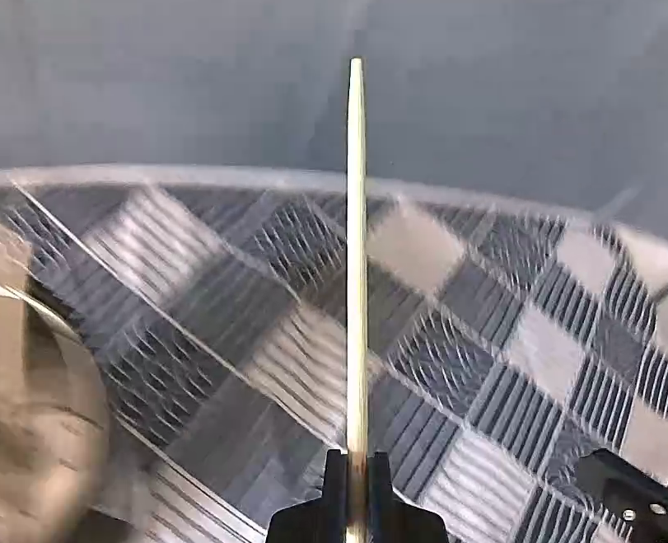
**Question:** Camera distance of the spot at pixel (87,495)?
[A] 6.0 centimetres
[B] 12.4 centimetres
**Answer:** B

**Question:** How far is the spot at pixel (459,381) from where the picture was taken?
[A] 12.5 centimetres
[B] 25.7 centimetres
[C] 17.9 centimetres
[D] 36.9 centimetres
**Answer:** D

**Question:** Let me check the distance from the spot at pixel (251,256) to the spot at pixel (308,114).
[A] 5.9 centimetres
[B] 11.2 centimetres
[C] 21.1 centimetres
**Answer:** B

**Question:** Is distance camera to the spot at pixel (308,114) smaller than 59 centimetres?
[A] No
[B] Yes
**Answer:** B

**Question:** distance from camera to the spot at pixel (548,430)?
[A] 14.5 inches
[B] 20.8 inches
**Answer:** A

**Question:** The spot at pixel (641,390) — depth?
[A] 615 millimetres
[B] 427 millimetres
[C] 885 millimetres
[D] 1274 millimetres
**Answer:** B

